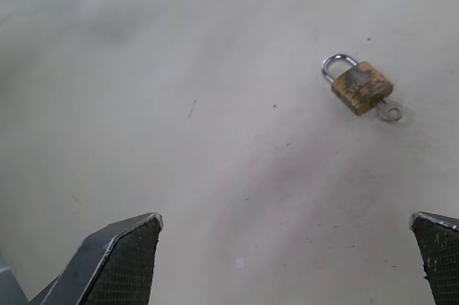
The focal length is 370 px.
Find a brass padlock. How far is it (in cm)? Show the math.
Position in the image: (361, 87)
Opposite edges: (346, 105), (379, 72)
Apparent size = √((379 - 346)² + (105 - 72)²) = 47 px
Real size ≈ 2.2 cm
Depth = focal length · real size / apparent size = 370 · 2.2 / 47 = 17.3 cm
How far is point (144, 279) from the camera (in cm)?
8.4
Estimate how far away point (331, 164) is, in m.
0.170
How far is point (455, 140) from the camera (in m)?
0.156
